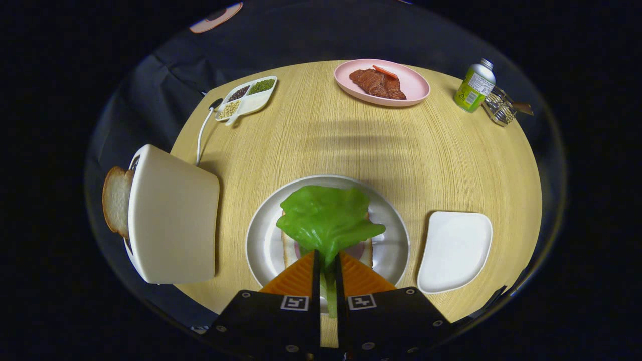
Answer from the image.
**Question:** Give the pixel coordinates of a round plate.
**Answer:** (261, 240)

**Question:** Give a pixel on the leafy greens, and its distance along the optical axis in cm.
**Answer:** (326, 218), 14.8 cm

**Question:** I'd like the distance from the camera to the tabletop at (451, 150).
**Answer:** About 22.3 cm

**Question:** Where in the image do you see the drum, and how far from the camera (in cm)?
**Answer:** Not found

